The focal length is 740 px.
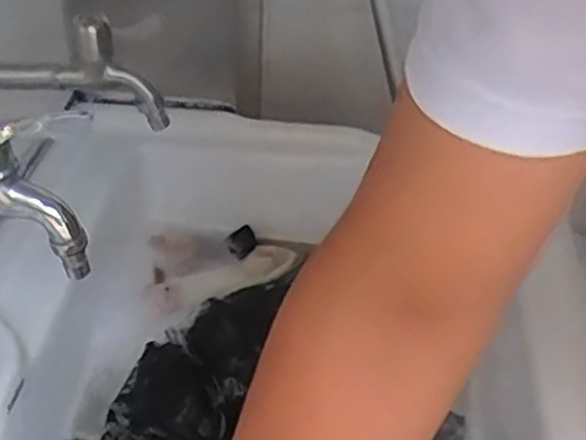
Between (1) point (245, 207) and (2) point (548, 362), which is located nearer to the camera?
(2) point (548, 362)

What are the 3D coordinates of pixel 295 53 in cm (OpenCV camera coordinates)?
(-0.2, -22.5, 103.8)

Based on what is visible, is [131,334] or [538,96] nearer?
[538,96]

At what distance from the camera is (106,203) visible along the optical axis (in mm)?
794

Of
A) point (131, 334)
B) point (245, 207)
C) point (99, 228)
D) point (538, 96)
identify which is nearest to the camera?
point (538, 96)

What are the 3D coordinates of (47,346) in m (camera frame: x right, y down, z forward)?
(-0.224, 0.116, 0.648)

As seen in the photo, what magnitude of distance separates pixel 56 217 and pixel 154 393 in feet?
0.814

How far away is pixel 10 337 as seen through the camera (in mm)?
540

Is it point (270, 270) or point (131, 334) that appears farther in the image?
point (270, 270)

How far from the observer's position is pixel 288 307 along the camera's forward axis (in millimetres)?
394

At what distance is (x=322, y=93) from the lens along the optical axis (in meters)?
1.074

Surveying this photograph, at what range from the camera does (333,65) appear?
1.068m

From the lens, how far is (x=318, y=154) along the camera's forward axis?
870 mm

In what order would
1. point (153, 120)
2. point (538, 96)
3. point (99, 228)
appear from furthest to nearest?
point (99, 228)
point (153, 120)
point (538, 96)

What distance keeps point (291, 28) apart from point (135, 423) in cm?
60.5

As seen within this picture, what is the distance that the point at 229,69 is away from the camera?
991mm

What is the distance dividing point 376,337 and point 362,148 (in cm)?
51.7

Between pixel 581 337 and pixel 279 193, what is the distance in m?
0.391

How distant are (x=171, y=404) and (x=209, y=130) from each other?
13.69 inches

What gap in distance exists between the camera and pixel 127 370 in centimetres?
69.4

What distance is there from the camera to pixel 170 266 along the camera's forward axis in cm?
81.5

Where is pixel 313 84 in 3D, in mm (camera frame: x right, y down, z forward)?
(22, -187, 1066)

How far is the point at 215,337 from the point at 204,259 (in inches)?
6.78
